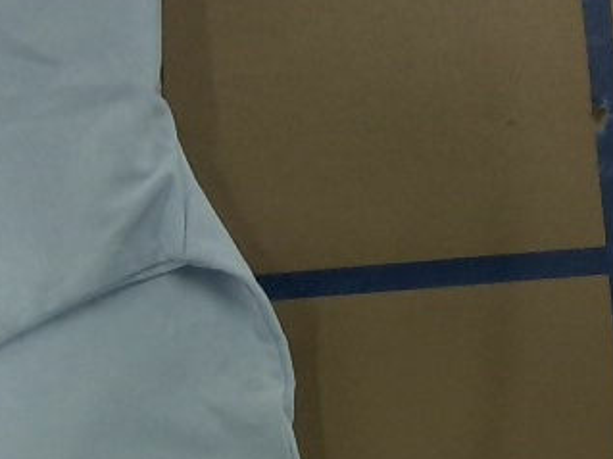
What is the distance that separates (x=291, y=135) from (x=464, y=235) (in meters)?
0.07

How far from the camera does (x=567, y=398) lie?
0.30m

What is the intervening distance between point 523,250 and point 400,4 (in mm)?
96

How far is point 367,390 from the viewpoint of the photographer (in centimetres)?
30.4

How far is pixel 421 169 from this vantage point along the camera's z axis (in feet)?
1.02

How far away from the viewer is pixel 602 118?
0.31 m

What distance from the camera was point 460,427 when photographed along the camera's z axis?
0.988ft

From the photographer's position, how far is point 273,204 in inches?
12.28

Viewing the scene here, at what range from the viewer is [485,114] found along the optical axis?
311mm

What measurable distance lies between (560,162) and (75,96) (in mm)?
171

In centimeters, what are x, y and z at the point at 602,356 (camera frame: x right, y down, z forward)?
(9.9, 4.2, 30.0)

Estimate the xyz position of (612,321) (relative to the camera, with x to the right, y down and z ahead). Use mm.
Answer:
(102, 31, 301)

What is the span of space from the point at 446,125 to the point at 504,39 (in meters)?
0.04

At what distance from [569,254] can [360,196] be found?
0.07 metres

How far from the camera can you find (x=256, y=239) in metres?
0.31

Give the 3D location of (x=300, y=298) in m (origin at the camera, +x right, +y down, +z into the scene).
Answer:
(-0.002, 0.024, 0.308)

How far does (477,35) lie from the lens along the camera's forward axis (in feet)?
1.03

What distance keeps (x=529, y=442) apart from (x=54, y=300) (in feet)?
0.56
